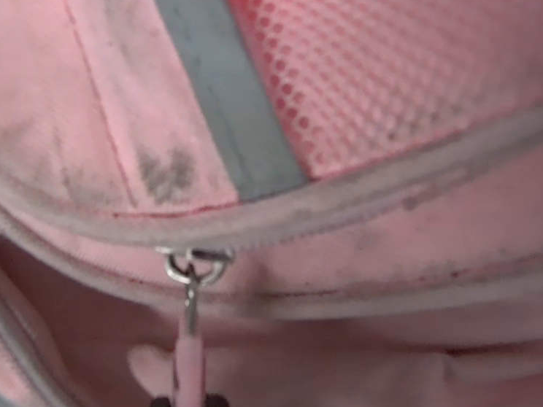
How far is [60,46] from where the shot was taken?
0.247ft

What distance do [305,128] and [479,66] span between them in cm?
2.4

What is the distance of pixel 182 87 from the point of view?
0.236ft

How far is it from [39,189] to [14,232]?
0.045 ft

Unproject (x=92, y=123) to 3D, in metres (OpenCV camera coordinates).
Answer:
(-0.030, -0.012, 0.077)

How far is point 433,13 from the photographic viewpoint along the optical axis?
0.07 m

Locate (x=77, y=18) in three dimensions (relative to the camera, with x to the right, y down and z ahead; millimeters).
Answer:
(-32, -28, 73)

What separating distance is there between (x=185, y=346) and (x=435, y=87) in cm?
5.6

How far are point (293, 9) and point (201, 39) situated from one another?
1.4cm

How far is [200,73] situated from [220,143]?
10 millimetres

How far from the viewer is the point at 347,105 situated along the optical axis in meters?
0.07

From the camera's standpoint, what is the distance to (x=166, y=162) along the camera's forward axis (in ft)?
0.25

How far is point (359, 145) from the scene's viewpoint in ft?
0.24

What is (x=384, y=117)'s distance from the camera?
7.1cm

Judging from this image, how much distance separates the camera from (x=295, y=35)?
0.07 meters

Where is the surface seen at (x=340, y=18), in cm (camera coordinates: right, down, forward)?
(0.9, -2.4, 6.9)

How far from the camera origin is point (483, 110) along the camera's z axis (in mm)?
70

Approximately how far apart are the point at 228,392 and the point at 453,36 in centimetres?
7.7
